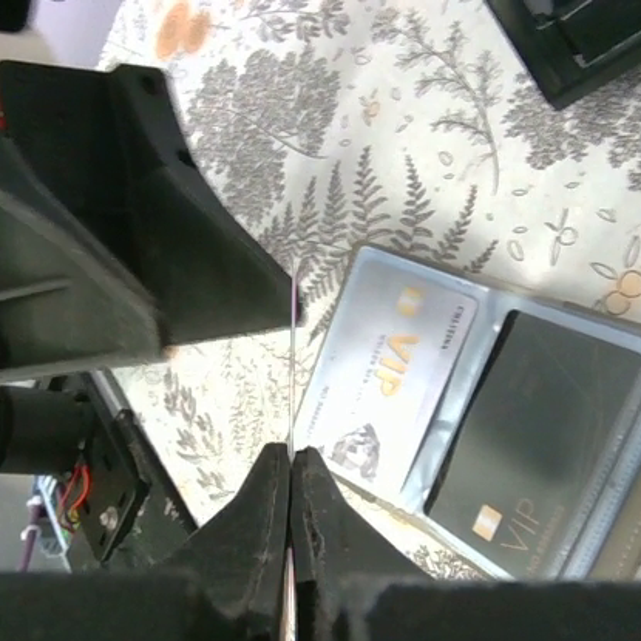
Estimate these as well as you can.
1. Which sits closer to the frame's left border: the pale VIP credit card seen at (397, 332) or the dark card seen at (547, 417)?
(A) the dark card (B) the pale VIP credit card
B
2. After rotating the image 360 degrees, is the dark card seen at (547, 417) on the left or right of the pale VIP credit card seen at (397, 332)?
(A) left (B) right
B
